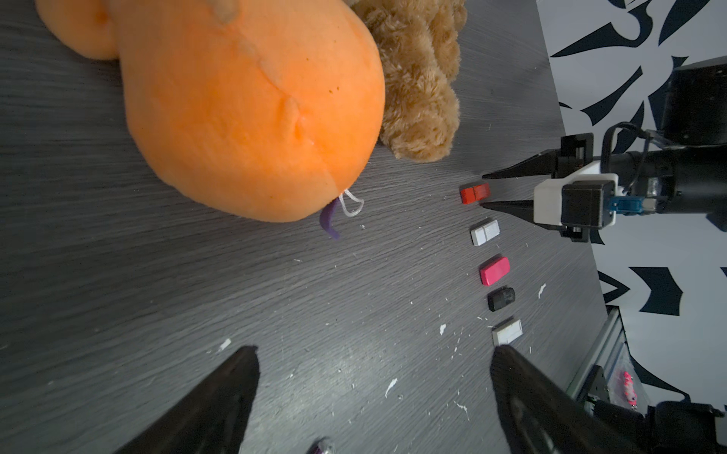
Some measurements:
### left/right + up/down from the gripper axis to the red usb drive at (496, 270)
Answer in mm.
right 155 millimetres, then down 107 millimetres

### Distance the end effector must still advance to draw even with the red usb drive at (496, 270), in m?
0.190 metres

